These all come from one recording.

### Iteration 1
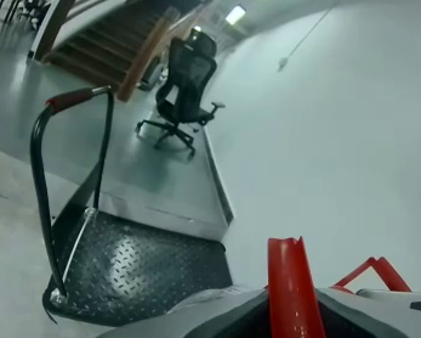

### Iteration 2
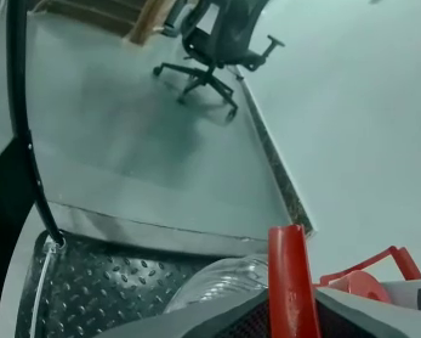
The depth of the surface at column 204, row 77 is 134.7 cm.
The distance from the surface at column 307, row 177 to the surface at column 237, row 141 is 50.1 cm.
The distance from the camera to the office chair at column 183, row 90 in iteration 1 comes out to 170.4 cm.
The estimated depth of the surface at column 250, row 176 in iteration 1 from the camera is 131.6 cm.
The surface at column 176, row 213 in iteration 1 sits 120.1 cm from the camera.
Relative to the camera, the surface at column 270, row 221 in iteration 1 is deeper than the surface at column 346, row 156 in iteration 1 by 28.5 cm.
